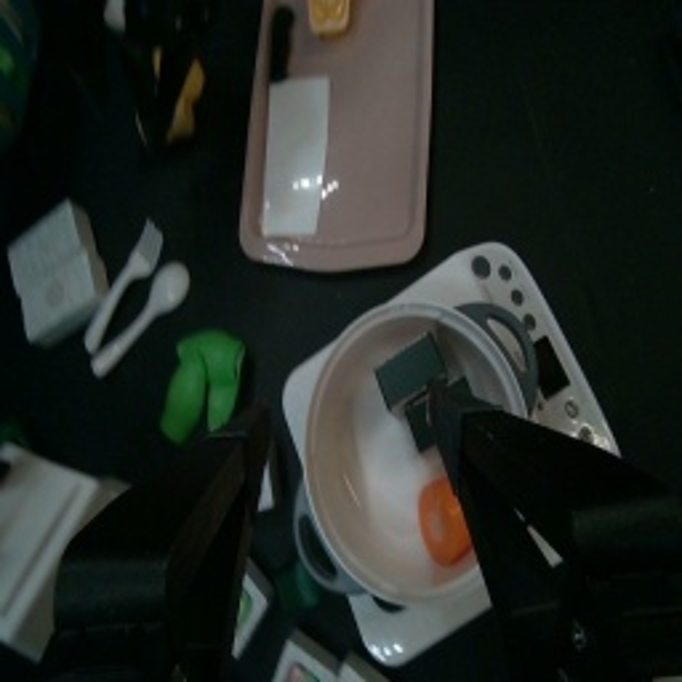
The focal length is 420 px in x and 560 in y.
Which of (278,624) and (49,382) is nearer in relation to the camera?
(278,624)

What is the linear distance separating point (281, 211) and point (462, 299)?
0.161 meters

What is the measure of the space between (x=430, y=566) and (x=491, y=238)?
0.601 ft

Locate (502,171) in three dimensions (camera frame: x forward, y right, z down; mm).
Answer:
(317, 129, -100)

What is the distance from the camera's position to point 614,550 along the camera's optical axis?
0.071 metres

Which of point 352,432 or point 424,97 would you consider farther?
point 424,97

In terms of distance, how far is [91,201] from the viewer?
0.402 meters

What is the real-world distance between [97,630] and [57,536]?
19.5cm

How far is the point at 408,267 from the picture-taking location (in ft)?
1.060

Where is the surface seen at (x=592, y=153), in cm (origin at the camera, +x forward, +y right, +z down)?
(30.5, 19.2, -10.7)

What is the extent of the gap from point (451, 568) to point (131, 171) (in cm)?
37.8

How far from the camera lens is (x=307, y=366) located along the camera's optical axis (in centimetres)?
29.7

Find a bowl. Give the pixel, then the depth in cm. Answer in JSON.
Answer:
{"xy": [400, 440], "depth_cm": 27.2}

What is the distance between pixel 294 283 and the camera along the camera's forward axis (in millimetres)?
344

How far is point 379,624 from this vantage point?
0.261 metres

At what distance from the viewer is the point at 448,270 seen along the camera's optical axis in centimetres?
29.0

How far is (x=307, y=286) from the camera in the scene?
0.341m

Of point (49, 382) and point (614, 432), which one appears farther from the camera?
point (49, 382)
